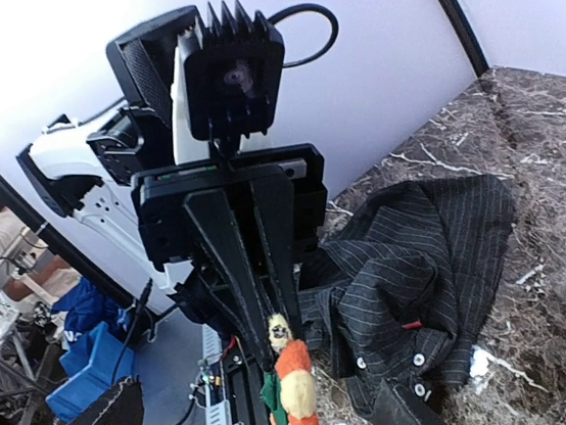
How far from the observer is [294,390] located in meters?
0.10

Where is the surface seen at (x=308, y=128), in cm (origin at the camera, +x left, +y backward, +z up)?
(-5.1, -68.4, 16.8)

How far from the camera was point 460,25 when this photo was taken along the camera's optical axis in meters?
0.65

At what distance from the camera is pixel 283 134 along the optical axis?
679 mm

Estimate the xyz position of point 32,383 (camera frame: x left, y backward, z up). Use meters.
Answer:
(2.442, -2.524, -1.687)

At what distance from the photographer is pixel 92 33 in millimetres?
531

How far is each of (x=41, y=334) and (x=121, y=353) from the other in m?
3.21

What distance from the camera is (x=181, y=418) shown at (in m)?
0.50

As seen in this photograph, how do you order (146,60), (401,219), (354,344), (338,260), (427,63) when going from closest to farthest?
(146,60), (354,344), (338,260), (401,219), (427,63)

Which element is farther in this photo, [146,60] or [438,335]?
[438,335]

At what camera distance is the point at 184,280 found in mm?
496

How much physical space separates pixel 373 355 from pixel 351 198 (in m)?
0.40

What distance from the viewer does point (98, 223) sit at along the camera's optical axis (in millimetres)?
449

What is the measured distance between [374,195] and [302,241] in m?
0.33

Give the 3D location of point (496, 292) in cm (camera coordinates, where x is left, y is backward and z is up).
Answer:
(-24.6, -34.5, -9.0)

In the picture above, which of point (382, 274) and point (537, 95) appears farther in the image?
point (537, 95)

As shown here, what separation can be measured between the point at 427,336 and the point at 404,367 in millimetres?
38

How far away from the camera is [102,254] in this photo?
71.3cm

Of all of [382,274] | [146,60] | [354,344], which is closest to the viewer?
[146,60]

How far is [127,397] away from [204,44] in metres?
0.11

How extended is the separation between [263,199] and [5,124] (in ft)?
2.33

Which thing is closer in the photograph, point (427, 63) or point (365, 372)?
point (365, 372)

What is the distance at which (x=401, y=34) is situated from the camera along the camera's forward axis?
652mm
